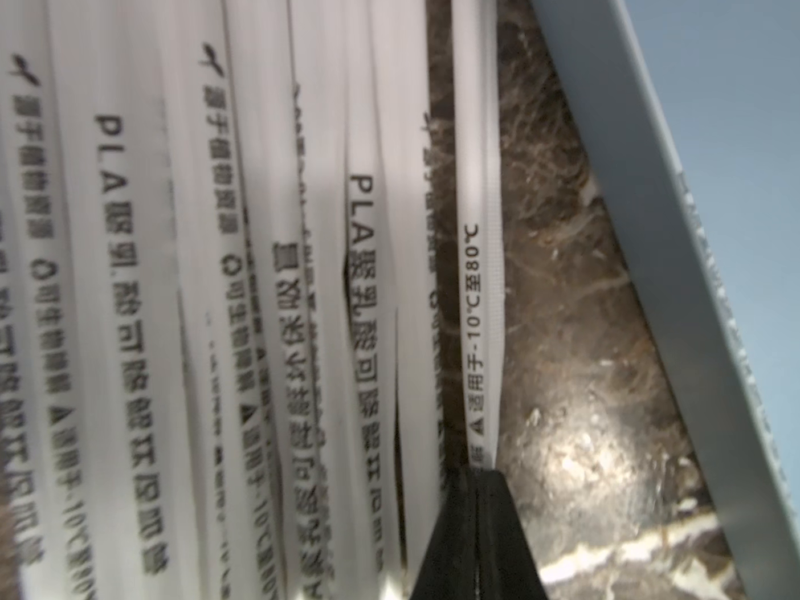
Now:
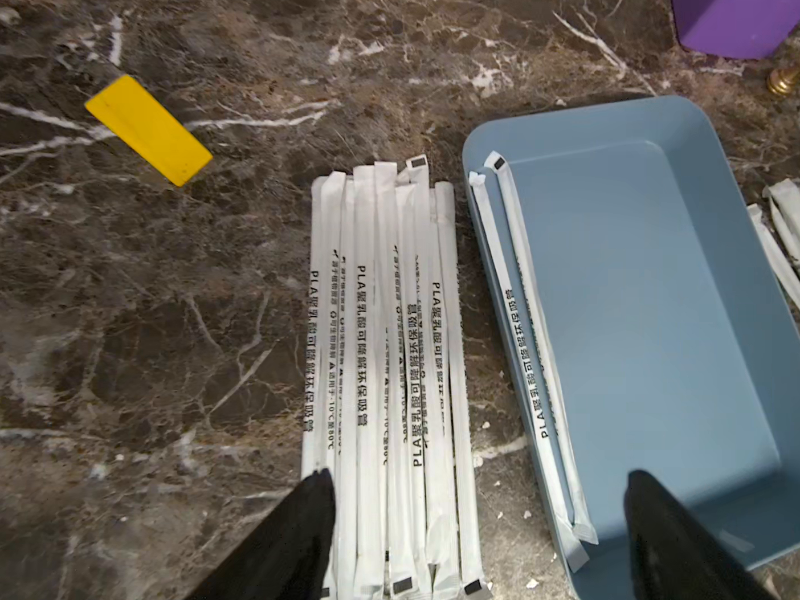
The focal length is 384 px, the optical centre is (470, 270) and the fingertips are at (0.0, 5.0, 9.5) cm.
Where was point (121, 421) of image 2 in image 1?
out of view
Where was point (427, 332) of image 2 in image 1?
[332, 324]
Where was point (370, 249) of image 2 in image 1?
[138, 59]
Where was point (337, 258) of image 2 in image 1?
[31, 88]
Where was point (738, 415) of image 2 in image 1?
out of view
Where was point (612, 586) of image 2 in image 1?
out of view
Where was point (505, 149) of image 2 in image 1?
out of view
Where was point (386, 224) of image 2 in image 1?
out of view
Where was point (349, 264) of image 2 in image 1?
[68, 108]
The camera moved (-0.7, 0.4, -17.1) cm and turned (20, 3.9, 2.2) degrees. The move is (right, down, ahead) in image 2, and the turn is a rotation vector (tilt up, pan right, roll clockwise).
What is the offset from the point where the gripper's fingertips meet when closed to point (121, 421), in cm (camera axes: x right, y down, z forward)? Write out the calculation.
In image 1: out of view, so can't triangulate
Depth ≈ 21.5 cm
Right of the camera ≈ -19.6 cm
Down from the camera ≈ 7.9 cm
From the fingertips = (right, down, depth) - fingertips = (-19.6, 7.9, 21.5) - (0.0, 5.0, 9.5) = (-19.6, 2.9, 12.0) cm
Between the fingers? no
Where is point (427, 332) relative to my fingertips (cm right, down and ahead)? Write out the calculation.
In image 1: (332, 324)
Lens distortion: small
Corrected for the turn = (332, 324) rotated by (-20, -3.9, -2.2) degrees = (287, 485)
Shift in y = 485 - 332 = 153 px
Pixels from centre = 485 - 270 = 215 px
Depth = (focal length * move down - pixels from centre * move ahead) / shift = (384 * 0.4 - 215 * (-17.1)) / 153 = (153.6 - (-3676.5)) / 153 = 3830.1 / 153 = 25.0 cm
Right of the camera ≈ -2.8 cm
Down from the camera ≈ 3.8 cm
From the fingertips = (right, down, depth) - fingertips = (-2.8, 3.8, 25.0) - (0.0, 5.0, 9.5) = (-2.8, -1.2, 15.5) cm
Between the fingers? no
